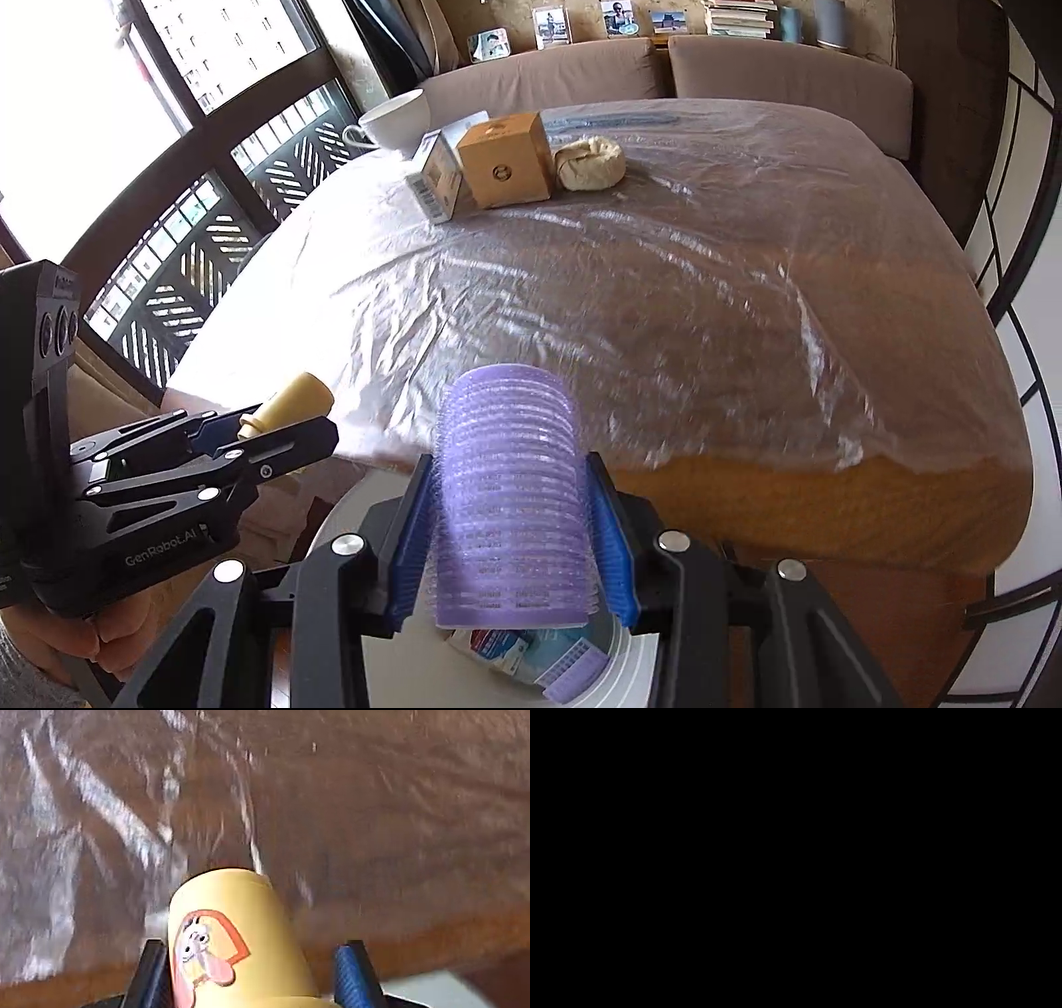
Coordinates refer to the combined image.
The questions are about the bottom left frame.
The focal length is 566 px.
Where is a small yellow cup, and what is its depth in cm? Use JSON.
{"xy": [239, 977], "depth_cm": 9.8}
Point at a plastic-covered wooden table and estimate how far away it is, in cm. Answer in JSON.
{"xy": [74, 742], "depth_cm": 18.9}
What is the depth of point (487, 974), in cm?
17.4
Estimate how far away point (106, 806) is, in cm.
17.7
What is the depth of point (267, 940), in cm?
10.6
